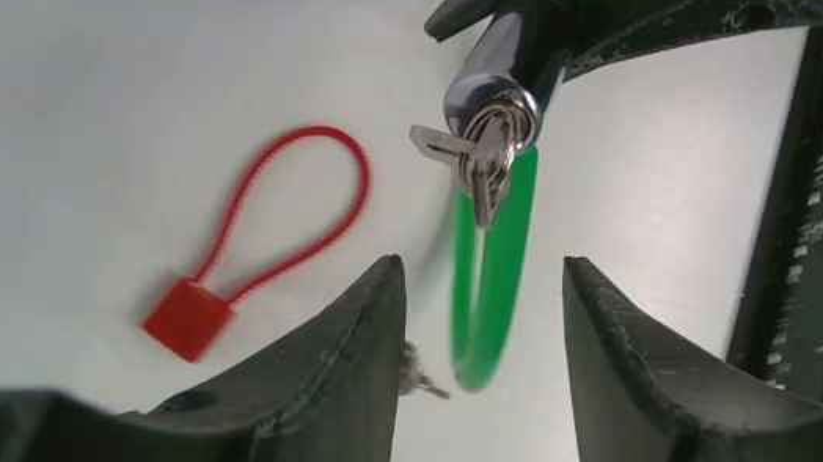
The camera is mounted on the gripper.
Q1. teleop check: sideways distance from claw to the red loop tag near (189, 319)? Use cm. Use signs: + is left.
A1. +14.9

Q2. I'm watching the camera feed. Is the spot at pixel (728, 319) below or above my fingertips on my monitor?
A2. below

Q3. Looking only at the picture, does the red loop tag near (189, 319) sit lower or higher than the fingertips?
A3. lower

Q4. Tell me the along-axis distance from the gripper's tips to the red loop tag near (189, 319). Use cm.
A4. 8.3

